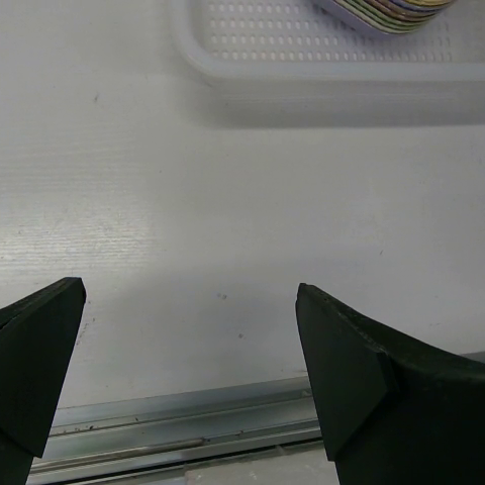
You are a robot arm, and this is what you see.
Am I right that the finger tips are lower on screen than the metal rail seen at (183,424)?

No.

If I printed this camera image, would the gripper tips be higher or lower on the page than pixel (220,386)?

In the camera image, the gripper tips appear higher than pixel (220,386).

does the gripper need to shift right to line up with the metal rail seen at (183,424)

No.

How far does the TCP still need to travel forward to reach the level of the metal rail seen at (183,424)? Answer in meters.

0.019m more.

